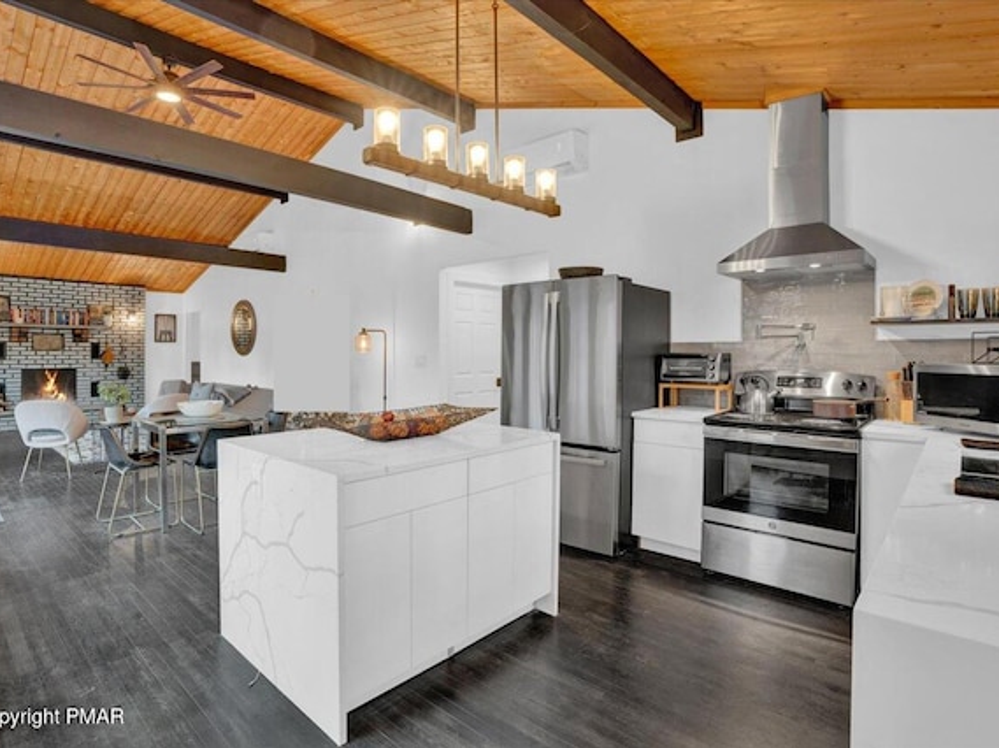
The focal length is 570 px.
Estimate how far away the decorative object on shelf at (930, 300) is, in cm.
316.2
